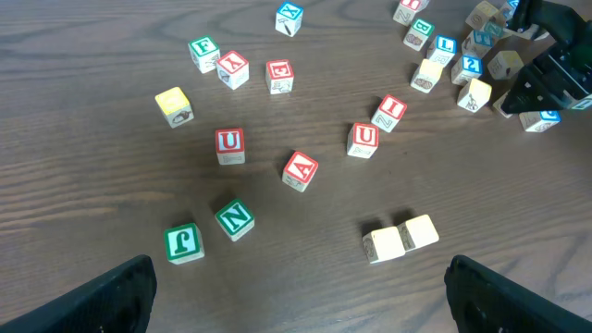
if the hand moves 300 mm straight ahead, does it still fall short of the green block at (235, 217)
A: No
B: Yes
A
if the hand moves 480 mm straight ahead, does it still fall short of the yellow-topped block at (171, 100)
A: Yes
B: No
B
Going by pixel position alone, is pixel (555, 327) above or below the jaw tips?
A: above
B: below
B
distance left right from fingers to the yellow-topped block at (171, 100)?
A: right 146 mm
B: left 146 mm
B
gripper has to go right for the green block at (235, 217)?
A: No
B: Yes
A
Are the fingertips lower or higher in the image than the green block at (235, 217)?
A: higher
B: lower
B
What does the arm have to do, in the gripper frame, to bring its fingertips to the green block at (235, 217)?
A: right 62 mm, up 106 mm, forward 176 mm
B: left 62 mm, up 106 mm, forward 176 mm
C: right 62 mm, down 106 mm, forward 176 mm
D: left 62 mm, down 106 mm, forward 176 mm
D
